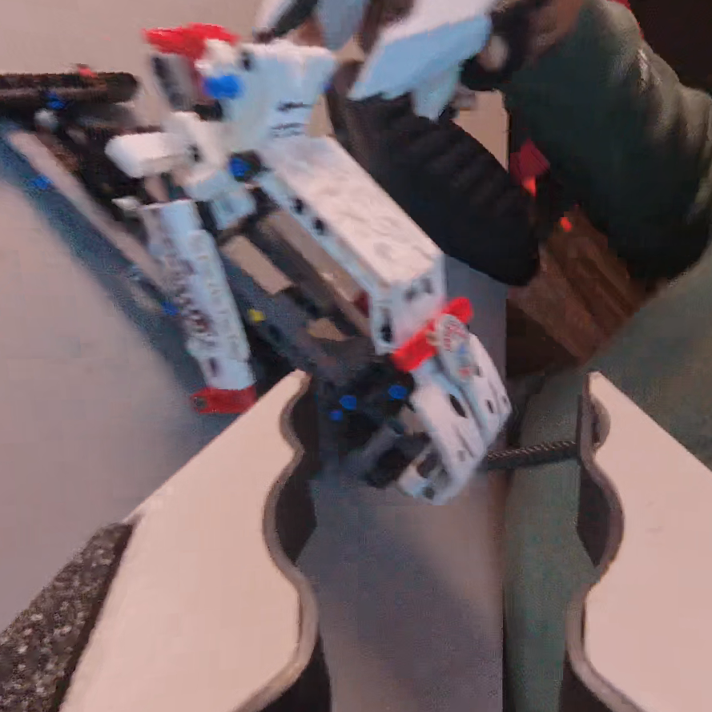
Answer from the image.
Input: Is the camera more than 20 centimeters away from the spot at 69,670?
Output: no
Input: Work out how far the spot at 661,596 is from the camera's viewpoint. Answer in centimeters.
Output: About 7.2 centimeters from the camera.
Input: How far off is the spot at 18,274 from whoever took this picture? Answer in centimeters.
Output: About 22.6 centimeters.
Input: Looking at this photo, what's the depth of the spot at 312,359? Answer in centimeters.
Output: Maybe 20.5 centimeters.
